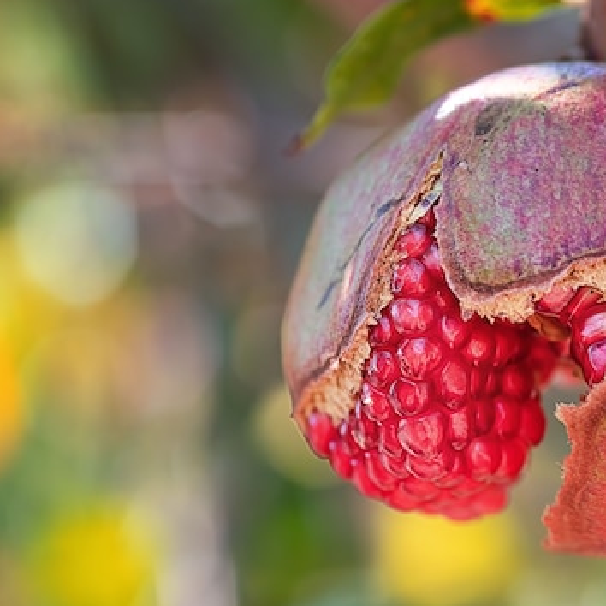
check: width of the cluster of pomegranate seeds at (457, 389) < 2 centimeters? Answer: No.
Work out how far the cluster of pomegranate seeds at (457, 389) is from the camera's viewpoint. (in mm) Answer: Approx. 296 millimeters.
